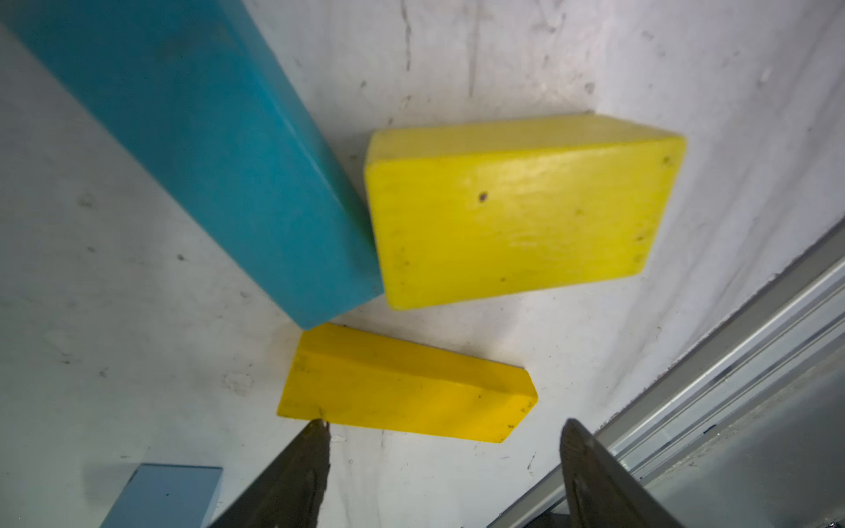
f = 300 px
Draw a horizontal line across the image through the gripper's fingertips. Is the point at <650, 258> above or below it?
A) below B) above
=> B)
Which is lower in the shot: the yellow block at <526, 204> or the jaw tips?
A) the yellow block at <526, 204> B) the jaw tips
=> B)
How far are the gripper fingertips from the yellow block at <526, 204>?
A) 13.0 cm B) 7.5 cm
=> B)
